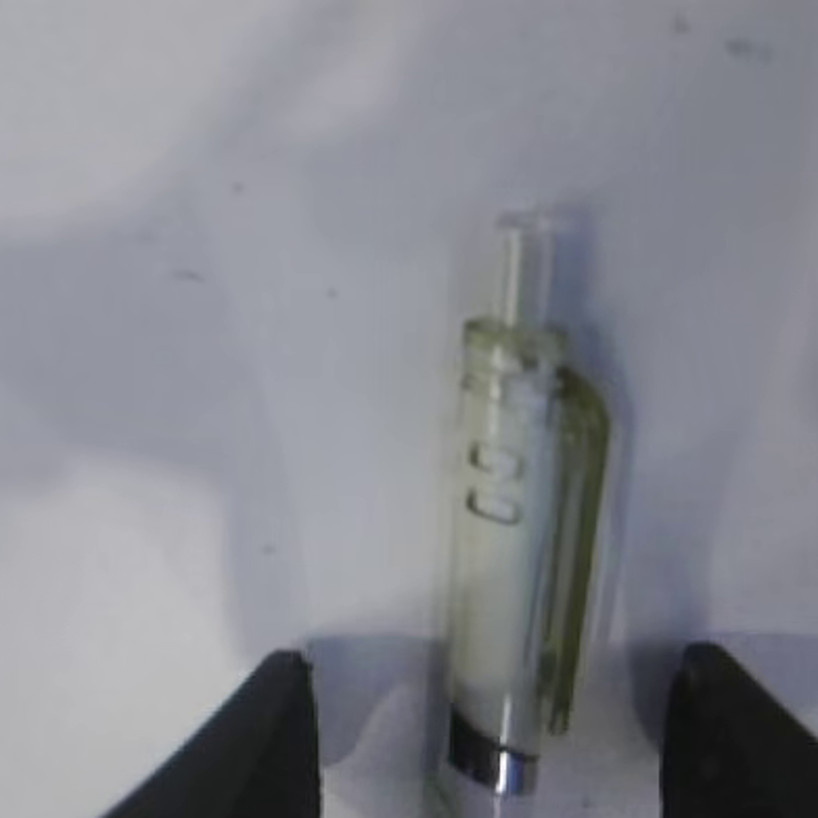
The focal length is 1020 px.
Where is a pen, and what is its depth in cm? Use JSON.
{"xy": [534, 423], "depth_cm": 10.3}
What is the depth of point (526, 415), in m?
0.103
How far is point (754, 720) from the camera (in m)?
0.097
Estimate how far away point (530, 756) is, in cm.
11.6
